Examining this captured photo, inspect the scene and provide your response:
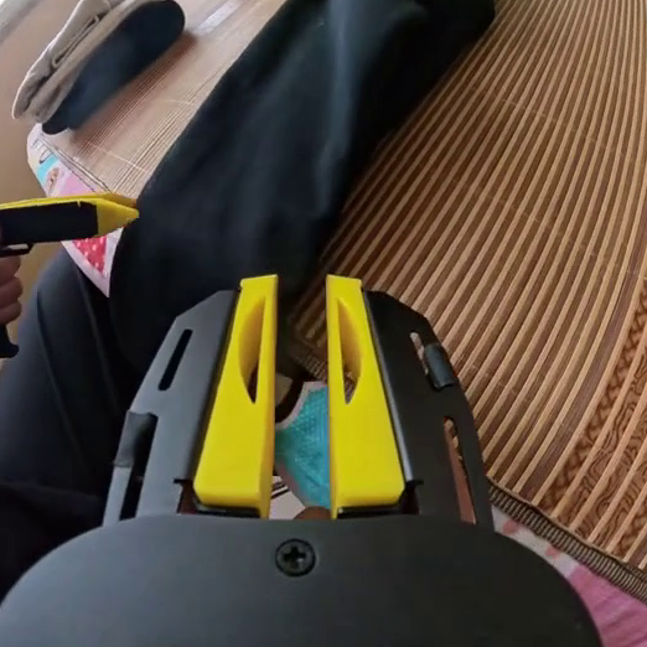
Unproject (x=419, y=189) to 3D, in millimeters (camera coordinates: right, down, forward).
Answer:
(61, -81, 202)

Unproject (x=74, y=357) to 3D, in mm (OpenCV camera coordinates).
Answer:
(-239, 39, 284)

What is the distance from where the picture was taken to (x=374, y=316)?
0.332ft

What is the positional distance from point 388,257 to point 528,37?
0.823ft

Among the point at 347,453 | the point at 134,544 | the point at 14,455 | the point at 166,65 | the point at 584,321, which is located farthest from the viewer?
the point at 166,65

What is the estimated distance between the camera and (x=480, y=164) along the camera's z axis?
19.4 centimetres

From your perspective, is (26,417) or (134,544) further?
(26,417)

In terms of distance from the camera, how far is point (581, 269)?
0.160m

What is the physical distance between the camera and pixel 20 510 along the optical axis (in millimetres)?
205

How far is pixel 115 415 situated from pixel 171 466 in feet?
0.910

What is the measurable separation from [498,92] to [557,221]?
114mm

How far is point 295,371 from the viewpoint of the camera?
0.188 m

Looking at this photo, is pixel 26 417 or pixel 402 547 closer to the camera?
pixel 402 547

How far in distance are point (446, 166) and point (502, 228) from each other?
55 mm

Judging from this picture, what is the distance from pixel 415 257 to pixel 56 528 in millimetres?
350

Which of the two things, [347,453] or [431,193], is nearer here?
[347,453]

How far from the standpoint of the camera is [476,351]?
0.170 meters

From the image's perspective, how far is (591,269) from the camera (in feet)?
0.516

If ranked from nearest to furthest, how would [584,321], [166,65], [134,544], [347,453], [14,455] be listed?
[134,544] → [347,453] → [584,321] → [14,455] → [166,65]

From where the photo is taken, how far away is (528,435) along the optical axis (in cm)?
14.9

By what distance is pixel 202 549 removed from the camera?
0.154 ft

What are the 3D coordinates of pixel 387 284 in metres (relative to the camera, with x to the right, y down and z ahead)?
(0.036, -0.021, 0.191)

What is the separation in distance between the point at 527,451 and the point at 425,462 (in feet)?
0.374
